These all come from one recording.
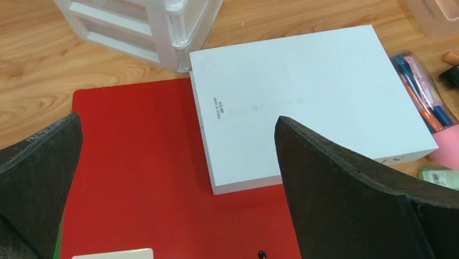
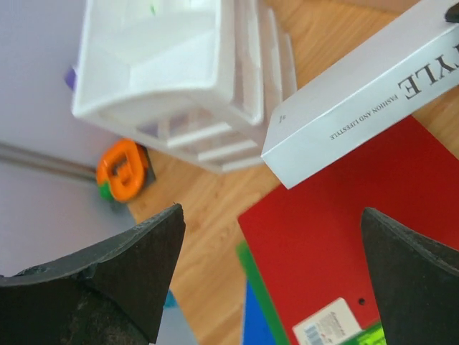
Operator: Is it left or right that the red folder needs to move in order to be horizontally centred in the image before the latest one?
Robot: right
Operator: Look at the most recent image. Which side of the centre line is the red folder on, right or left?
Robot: right
